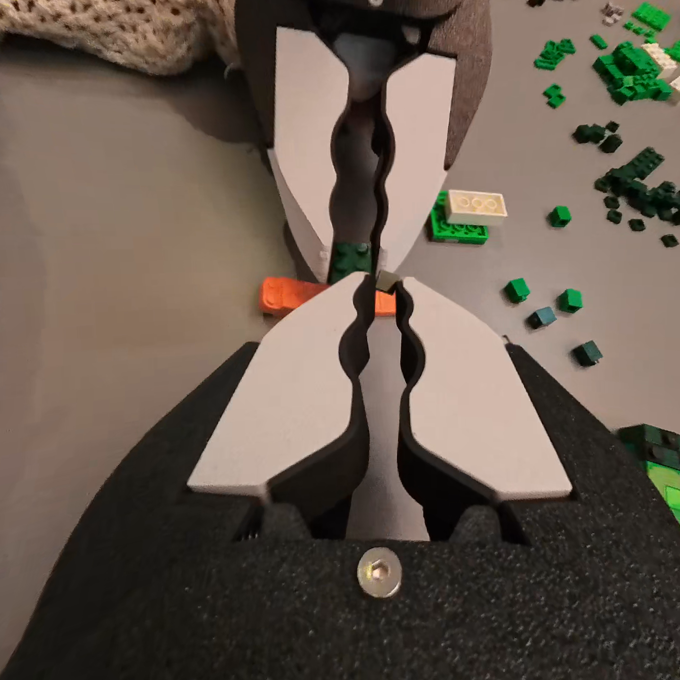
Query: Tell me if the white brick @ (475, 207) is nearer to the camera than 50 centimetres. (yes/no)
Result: Yes
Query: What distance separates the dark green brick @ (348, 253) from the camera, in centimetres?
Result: About 15.7 centimetres
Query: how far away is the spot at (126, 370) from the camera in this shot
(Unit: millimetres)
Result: About 172 millimetres
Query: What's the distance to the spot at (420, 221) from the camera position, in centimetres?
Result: About 15.0 centimetres
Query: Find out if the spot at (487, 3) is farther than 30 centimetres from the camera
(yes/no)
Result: No
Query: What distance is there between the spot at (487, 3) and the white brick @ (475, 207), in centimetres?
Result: About 8.9 centimetres
